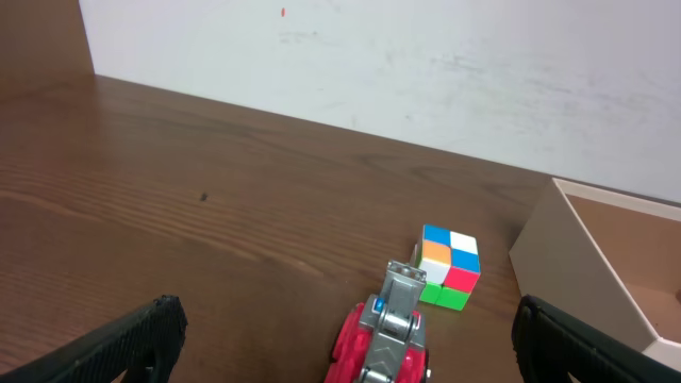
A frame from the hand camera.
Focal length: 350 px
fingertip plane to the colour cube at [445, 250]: 175 mm
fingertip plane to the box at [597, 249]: 133 mm
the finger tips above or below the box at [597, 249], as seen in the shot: Below
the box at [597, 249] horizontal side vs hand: Right
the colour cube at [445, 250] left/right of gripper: Right
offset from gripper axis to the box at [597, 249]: Right by 184 mm / down by 73 mm
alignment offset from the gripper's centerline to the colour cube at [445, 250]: Right by 89 mm / down by 104 mm
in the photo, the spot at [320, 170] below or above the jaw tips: Above
